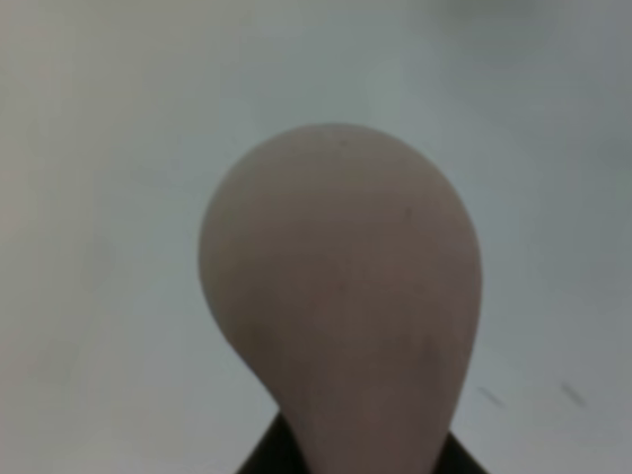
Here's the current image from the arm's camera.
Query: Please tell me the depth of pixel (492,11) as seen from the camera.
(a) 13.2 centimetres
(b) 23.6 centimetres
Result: b
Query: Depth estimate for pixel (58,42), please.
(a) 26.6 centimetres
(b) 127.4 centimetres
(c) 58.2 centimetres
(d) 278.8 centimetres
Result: a
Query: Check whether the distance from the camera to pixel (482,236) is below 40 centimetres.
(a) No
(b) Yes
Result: b
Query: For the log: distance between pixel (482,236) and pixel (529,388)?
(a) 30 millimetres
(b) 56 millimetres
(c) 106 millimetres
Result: b
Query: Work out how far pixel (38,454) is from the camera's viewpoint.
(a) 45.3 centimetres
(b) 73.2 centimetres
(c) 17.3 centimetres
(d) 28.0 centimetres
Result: d
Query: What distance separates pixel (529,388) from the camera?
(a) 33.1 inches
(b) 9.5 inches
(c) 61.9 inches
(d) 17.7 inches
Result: b
